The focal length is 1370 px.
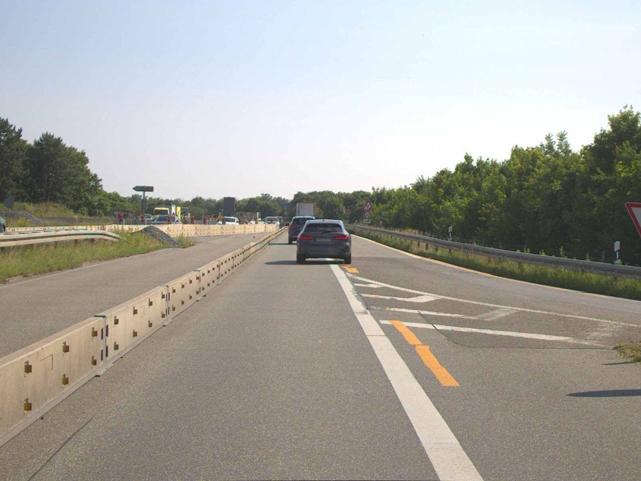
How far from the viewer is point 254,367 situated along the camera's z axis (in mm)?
13719

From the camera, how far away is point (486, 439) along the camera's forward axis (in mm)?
9355

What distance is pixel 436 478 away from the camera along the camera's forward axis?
795 cm

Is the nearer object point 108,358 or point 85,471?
point 85,471

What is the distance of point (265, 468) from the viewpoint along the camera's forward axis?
27.1 ft

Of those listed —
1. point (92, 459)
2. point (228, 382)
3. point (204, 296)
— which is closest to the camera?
point (92, 459)

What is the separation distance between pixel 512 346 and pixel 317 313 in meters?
5.60

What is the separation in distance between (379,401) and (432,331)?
6845mm

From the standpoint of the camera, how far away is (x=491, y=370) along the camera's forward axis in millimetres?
13418

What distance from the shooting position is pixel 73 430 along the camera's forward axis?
375 inches

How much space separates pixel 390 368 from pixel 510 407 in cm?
291

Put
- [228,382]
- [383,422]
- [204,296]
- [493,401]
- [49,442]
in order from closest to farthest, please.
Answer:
[49,442] → [383,422] → [493,401] → [228,382] → [204,296]

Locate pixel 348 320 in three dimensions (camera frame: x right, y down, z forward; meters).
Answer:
(0.40, 1.15, 19.94)

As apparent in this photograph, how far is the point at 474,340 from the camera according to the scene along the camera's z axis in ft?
55.0

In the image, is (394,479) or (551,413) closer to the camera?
(394,479)

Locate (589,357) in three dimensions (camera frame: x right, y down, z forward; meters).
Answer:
(2.90, 1.26, 14.83)

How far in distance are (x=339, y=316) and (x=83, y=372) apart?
957 cm

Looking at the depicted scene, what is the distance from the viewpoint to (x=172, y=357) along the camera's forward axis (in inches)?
574

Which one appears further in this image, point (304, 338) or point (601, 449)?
point (304, 338)

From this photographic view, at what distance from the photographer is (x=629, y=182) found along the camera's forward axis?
4906 centimetres

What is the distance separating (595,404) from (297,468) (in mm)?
3666

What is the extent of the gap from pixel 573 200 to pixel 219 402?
147 feet

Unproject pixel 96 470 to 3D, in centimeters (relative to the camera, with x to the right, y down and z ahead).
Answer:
(-132, 135, 812)
